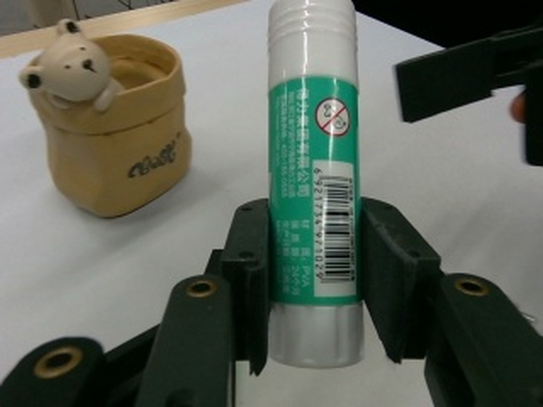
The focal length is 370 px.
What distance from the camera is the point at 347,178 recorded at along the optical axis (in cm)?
8.4

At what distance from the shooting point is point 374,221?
8.2 cm

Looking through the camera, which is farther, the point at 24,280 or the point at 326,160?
the point at 24,280

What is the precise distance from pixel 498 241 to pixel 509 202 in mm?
45

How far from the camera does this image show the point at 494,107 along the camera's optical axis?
359mm

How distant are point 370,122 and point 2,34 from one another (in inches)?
86.79

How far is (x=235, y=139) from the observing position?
0.287 m

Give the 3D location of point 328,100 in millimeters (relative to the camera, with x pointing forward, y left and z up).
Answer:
(85, -13, 24)

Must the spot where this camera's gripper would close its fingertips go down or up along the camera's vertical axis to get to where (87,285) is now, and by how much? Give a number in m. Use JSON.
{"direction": "down", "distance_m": 0.035}

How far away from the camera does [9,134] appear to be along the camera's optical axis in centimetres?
26.8

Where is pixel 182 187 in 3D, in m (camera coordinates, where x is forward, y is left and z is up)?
(0.247, 0.059, 0.011)

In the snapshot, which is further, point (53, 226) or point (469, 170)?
point (469, 170)

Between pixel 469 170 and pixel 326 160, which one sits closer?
pixel 326 160

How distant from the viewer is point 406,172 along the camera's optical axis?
0.913 feet

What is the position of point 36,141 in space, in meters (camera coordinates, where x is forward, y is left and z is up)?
(0.266, 0.167, 0.044)

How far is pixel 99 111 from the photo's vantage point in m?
0.173

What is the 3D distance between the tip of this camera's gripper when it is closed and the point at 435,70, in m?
0.084

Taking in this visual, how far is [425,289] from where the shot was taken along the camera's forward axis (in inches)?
2.60

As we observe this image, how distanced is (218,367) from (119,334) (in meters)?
0.151

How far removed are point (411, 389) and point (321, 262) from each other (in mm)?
127

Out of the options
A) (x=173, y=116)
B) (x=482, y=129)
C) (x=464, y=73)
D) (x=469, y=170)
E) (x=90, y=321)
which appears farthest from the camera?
(x=482, y=129)

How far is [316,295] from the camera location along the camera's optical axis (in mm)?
81

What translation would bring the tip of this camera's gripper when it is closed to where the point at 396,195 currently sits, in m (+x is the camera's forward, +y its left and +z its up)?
(0.146, -0.076, 0.013)

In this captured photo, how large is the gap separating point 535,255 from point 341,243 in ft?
0.711

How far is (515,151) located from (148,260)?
1.008ft

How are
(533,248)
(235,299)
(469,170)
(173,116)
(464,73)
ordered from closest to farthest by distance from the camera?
(235,299)
(464,73)
(173,116)
(533,248)
(469,170)

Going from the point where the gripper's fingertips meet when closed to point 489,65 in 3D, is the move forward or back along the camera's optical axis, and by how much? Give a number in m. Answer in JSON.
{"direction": "forward", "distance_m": 0.028}
